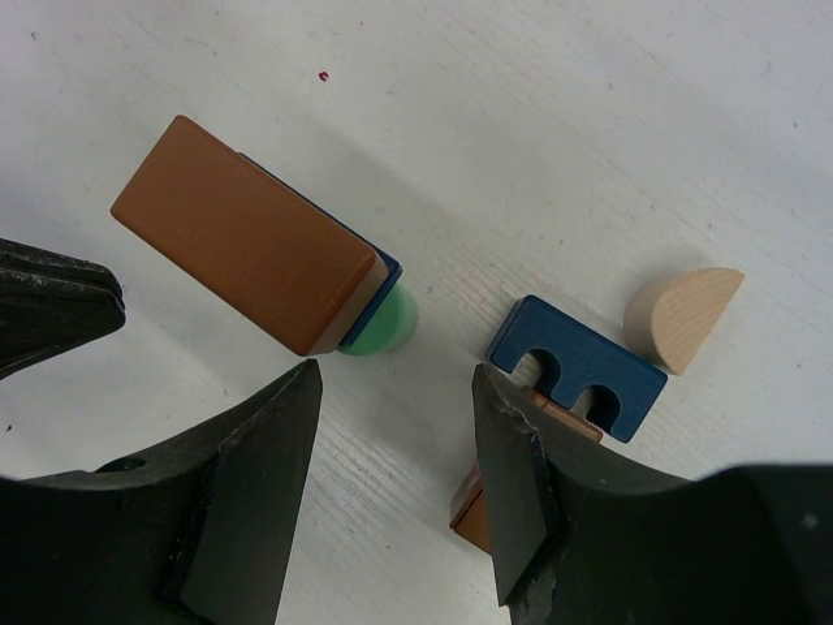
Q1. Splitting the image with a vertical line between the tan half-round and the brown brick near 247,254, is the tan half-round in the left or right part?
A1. Right.

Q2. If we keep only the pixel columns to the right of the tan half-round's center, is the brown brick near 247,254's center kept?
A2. No.

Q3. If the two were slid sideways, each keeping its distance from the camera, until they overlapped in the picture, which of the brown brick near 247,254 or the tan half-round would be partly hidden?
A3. The tan half-round.

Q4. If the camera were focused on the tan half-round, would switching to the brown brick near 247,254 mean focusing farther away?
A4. No.

